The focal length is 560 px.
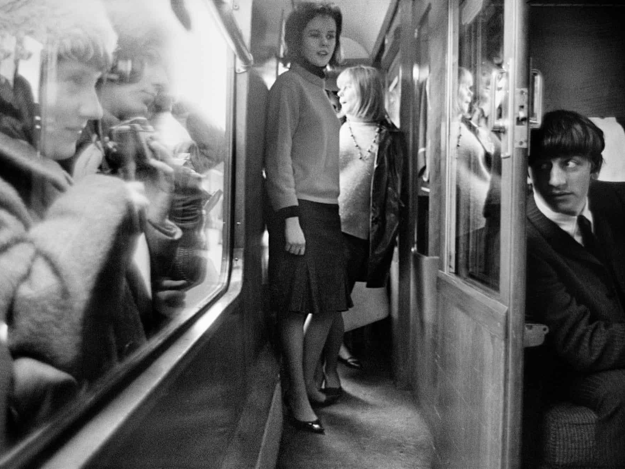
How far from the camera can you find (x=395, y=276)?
3580 mm

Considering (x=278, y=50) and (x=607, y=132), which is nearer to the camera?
(x=607, y=132)

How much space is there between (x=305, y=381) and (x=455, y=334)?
910 mm

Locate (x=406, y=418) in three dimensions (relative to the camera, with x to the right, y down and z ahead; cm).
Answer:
(46, 90, 274)

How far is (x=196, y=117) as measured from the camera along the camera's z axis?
1.33m

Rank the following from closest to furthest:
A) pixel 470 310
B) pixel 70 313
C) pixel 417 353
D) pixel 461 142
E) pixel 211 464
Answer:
pixel 70 313
pixel 211 464
pixel 470 310
pixel 461 142
pixel 417 353

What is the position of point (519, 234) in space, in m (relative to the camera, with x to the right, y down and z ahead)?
(0.50, 0.00, 1.36)

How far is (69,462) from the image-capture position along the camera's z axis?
56 centimetres

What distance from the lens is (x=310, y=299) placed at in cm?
233

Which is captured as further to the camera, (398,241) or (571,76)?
(398,241)

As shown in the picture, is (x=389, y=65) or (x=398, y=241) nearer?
(x=398, y=241)

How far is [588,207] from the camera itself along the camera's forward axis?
1911 millimetres

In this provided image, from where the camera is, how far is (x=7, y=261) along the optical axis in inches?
19.7

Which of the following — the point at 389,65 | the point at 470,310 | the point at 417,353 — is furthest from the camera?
the point at 389,65

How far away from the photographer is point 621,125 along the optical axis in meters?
1.99

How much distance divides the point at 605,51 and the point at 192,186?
5.41 feet

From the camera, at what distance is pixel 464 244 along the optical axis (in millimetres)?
2006

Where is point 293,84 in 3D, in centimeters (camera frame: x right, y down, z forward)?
(-8, -61, 228)

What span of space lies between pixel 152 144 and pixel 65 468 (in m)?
0.57

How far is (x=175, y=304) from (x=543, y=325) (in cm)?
90

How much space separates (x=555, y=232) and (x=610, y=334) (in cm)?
34

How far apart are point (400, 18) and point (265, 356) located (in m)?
2.25

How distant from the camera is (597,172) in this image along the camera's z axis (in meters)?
1.92
